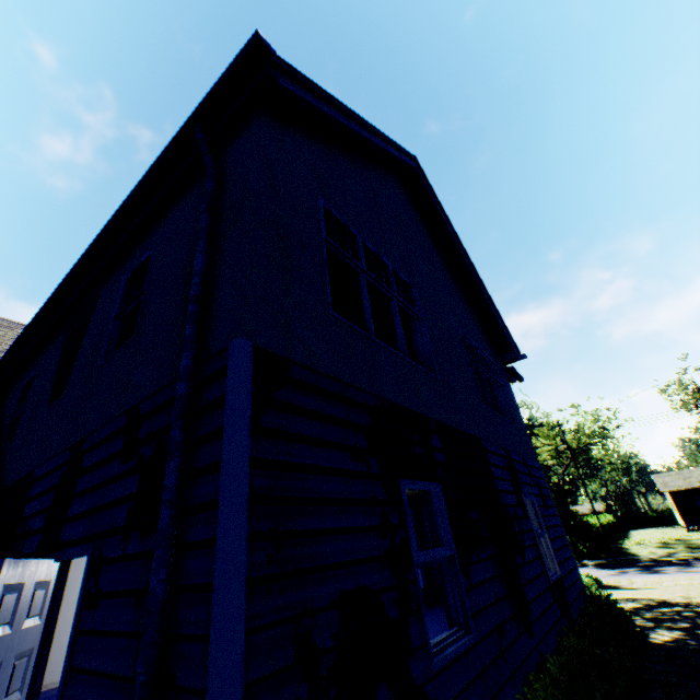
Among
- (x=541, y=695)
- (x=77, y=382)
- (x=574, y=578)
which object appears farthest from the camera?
(x=574, y=578)

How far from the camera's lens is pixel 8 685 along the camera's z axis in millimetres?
2904

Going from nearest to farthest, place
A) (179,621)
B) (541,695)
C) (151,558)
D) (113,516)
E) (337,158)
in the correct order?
(179,621)
(151,558)
(113,516)
(541,695)
(337,158)

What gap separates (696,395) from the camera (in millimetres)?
59500

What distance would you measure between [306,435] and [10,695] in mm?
3321

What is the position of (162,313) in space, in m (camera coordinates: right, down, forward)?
(-2.13, -0.42, 3.98)

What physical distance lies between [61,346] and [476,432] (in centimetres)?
811

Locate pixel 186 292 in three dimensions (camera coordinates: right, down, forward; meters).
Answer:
(-1.74, -0.61, 3.73)

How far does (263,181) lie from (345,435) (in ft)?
9.66

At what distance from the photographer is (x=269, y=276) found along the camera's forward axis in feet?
11.0

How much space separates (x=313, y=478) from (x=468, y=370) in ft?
19.3

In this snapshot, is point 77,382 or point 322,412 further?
point 77,382

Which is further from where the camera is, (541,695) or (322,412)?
(541,695)

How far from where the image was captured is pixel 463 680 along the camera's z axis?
131 inches

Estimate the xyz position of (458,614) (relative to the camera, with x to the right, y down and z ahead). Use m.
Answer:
(1.19, 2.89, 3.83)

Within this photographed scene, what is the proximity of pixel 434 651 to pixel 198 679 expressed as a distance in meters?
2.32

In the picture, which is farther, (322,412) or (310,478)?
(322,412)

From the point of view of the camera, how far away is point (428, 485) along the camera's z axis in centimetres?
423

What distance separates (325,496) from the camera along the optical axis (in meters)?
2.82

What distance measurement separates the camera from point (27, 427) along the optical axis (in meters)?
6.31

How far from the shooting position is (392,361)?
4816mm

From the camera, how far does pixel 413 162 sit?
9.77 m

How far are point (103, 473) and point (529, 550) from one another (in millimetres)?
6859
